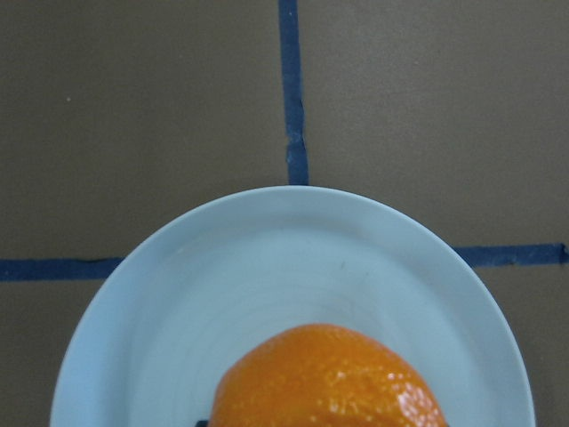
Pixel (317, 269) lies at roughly 7.4 in from the camera.
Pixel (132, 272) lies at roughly 6.8 in from the camera.
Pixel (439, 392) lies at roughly 7.1 in from the camera.
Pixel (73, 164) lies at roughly 7.8 in from the camera.
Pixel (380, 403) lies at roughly 5.7 in from the camera.
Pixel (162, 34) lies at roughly 8.4 in from the camera.
